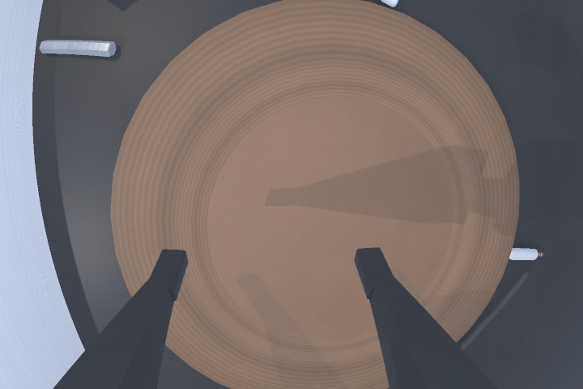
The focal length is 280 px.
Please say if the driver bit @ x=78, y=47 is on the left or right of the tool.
left
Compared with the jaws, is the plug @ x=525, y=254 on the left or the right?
right
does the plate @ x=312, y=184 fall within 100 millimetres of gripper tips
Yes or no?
yes
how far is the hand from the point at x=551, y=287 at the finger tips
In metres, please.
0.289 metres
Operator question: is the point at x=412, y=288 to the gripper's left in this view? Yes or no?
no
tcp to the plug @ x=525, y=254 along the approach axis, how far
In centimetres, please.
2.3 centimetres
